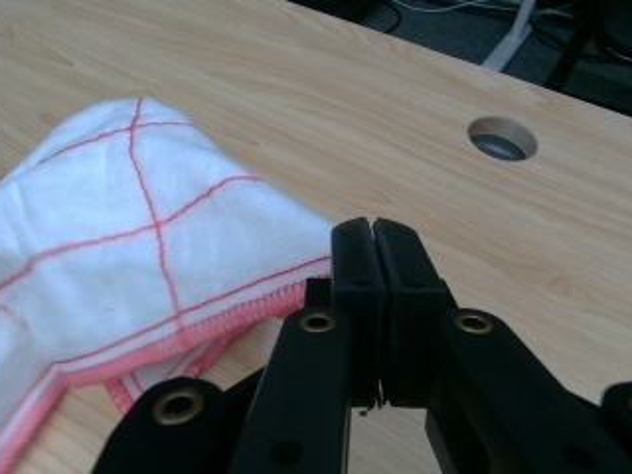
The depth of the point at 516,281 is 229 millimetres.
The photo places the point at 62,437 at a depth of 176 millimetres.
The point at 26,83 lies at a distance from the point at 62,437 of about 270 millimetres.
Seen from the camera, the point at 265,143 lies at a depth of 292 millimetres.
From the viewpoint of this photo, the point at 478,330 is 69 millimetres away.
